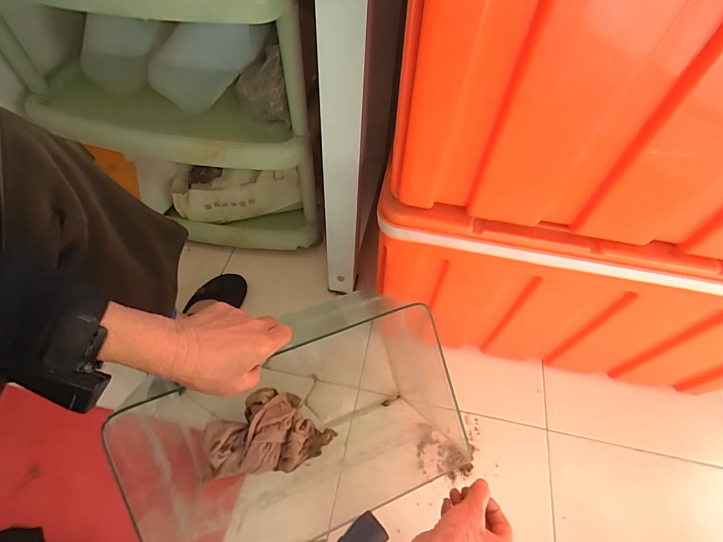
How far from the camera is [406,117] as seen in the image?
0.349m

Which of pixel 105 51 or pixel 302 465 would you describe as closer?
pixel 302 465

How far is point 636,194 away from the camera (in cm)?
36.2

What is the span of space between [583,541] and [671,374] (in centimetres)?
30.8

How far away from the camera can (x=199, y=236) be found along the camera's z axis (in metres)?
0.769

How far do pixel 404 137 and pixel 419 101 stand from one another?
0.047 m

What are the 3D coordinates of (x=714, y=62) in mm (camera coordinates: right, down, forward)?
(245, -144, 263)

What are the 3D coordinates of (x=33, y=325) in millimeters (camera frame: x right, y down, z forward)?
(-243, 40, 281)

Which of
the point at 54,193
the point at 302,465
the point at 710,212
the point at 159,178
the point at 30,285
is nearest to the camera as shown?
the point at 30,285

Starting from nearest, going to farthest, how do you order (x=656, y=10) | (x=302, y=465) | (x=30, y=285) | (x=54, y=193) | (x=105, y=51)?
(x=656, y=10)
(x=30, y=285)
(x=54, y=193)
(x=302, y=465)
(x=105, y=51)

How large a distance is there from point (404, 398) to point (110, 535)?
47.1 cm

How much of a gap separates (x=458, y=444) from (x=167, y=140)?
66.6cm

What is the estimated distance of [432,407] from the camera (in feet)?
2.120

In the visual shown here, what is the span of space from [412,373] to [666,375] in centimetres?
43.2

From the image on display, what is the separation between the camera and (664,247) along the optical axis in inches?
16.35

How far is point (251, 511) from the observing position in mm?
470

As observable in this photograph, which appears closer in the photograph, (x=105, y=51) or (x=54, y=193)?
(x=54, y=193)

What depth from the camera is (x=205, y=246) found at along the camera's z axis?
2.573 ft

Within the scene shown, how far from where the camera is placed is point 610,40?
262 mm

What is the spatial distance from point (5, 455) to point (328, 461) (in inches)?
19.49

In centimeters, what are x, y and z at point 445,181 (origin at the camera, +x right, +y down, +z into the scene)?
(8.8, -9.5, 40.1)

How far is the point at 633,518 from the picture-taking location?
1.882 feet

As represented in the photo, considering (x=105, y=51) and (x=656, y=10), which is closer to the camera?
(x=656, y=10)
